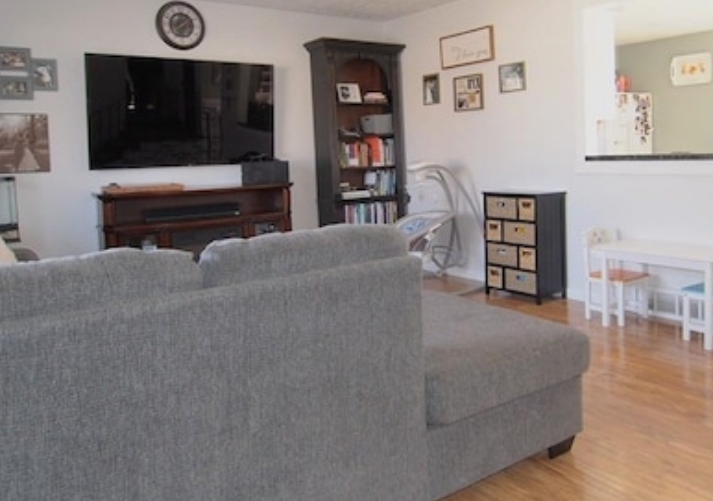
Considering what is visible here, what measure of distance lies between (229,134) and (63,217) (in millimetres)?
1423

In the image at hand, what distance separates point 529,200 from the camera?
15.1 ft

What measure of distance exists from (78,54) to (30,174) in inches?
37.5

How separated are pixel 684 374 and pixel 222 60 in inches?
170

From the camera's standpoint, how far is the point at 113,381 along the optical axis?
1.49 m

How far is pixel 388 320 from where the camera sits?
1854mm

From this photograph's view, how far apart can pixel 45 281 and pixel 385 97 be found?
16.2 ft

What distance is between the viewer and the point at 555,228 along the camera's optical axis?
4.68 metres

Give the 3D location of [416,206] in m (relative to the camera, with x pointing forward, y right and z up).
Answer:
(6.26, 0.59, 0.44)

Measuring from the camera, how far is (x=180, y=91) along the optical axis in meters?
5.30

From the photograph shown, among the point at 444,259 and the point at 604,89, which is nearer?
the point at 604,89

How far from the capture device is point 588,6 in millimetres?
4313

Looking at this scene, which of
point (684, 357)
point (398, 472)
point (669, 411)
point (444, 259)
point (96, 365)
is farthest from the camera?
point (444, 259)

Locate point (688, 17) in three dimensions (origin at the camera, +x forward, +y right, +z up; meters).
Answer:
(6.38, 3.52, 2.47)

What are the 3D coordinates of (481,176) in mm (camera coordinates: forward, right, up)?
(5505, 1087, 644)

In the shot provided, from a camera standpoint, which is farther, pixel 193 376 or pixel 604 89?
pixel 604 89

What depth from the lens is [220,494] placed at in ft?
5.43

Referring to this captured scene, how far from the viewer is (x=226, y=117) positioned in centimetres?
556

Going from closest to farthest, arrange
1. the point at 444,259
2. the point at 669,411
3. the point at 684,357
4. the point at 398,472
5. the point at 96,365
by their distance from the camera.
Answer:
the point at 96,365, the point at 398,472, the point at 669,411, the point at 684,357, the point at 444,259

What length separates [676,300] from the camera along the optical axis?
4036 mm

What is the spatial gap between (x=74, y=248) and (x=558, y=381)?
13.3 ft

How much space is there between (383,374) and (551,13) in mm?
3732

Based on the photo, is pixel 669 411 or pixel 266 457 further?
pixel 669 411
